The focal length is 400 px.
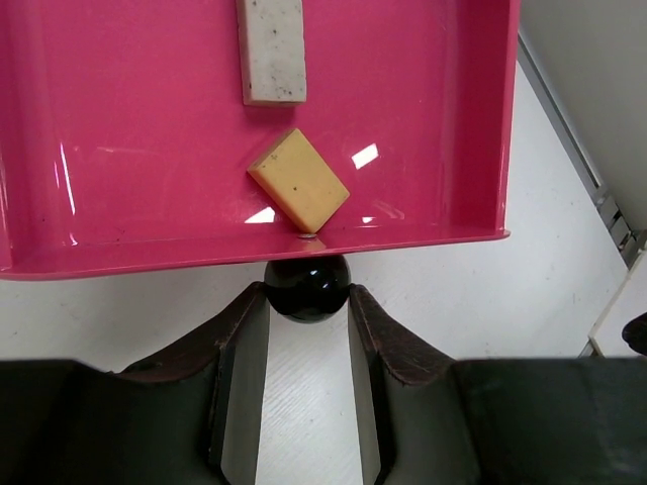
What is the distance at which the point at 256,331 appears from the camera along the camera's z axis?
11.7cm

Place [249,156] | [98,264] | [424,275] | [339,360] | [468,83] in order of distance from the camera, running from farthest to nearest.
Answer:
1. [424,275]
2. [339,360]
3. [468,83]
4. [249,156]
5. [98,264]

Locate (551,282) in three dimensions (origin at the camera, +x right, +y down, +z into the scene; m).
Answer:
(0.213, 0.032, 0.371)

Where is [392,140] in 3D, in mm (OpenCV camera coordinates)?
(28, -45, 166)

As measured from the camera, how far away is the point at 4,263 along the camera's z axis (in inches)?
3.81

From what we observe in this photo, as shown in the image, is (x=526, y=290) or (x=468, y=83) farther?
(x=526, y=290)

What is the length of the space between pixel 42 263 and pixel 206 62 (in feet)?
0.261

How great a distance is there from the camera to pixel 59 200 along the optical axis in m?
0.117

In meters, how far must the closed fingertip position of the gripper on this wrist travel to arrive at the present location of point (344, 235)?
0.024

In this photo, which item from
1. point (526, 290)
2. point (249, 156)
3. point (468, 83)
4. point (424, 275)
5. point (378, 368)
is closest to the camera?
point (378, 368)

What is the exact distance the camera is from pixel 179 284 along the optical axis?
22.6 cm

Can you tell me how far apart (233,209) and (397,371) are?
93 millimetres

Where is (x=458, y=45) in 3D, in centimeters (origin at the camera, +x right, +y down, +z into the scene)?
(5.7, -8.7, 17.0)

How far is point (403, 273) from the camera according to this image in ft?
0.974

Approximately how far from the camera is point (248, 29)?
0.126m

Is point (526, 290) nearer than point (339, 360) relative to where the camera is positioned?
No

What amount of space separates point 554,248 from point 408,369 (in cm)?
37.3

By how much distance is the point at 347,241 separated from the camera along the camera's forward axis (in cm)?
14.2

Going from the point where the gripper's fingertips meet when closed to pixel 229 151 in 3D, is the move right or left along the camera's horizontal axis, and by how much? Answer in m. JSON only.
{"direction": "left", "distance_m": 0.028}

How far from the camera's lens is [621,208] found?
468 mm

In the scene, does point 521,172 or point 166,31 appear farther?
point 521,172

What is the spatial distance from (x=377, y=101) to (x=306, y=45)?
0.116 feet

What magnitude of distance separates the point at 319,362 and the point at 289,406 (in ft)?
0.109

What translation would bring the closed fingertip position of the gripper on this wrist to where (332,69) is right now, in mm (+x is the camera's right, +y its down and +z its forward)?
(8, -85, 1)

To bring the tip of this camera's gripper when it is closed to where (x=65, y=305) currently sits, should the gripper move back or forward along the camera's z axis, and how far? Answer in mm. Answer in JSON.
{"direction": "forward", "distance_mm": 51}

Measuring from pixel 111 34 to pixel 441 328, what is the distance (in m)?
0.275

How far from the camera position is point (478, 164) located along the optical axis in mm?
167
